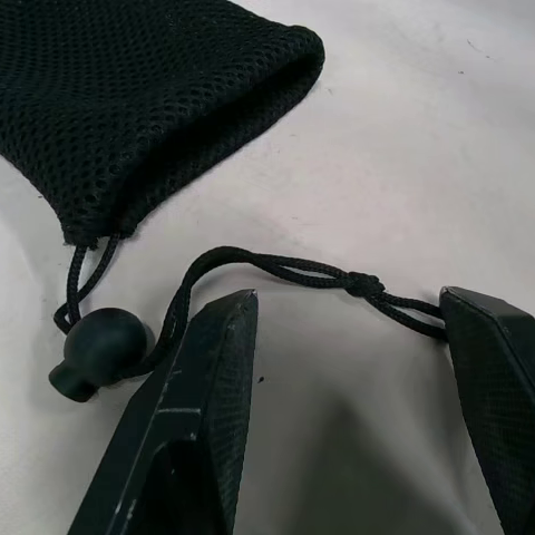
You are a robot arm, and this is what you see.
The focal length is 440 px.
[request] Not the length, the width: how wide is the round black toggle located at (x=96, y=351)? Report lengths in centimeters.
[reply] 1.4 centimeters.
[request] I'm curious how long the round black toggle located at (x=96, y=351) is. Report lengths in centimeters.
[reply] 2.2 centimeters.
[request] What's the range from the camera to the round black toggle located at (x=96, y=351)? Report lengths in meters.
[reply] 0.088 meters.
